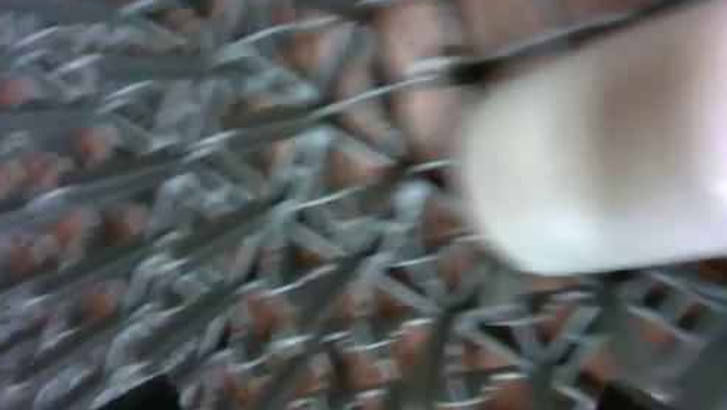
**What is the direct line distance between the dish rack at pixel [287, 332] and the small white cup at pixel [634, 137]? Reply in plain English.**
0.205m

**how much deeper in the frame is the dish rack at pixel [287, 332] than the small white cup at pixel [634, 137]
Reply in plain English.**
It's 0.147m deeper.

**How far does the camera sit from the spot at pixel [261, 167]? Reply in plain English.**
It's about 0.243m away.

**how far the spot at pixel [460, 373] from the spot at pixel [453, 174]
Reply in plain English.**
Around 0.104m, point to point.

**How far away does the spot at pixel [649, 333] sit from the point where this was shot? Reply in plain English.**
Roughly 0.208m.

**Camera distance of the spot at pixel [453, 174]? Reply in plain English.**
Around 0.221m.

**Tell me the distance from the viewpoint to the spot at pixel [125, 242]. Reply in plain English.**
Looks like 0.278m.

